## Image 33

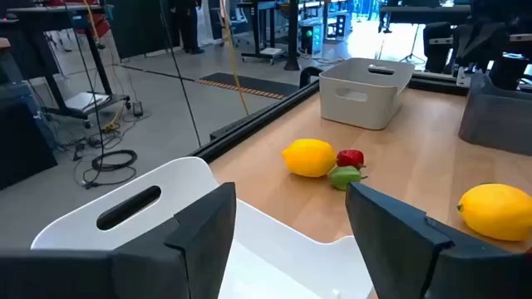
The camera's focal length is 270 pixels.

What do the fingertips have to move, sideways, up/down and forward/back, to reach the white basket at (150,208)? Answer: 11.7 centimetres left; 7.5 centimetres down; 11.4 centimetres forward
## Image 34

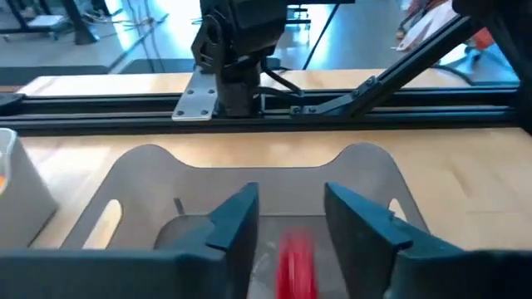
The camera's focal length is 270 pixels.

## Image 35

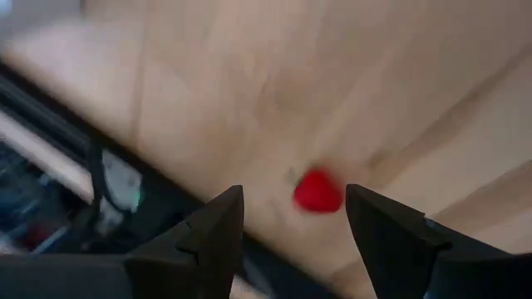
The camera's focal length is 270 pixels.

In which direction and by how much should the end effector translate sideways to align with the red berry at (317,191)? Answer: 2.4 centimetres right
